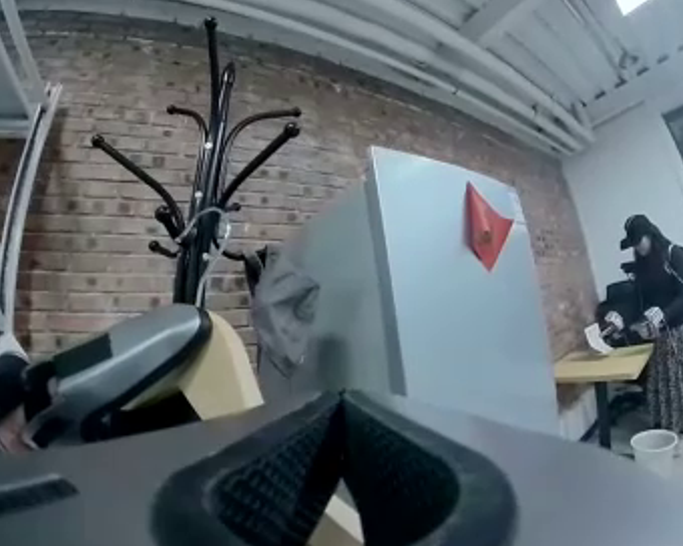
From the look of it, the rack at pixel <209, 189> is 47.5 centimetres from the camera.
The point at <382, 274> sits 50.7 centimetres from the camera.
The camera depth at the point at <438, 121> is 174.2 centimetres.
The straight-line distance between the point at <380, 115> and the point at <382, 274> is 129.5 centimetres.
Seen from the camera, the point at <380, 115> lies further off than the point at <145, 354> by about 134.9 centimetres.
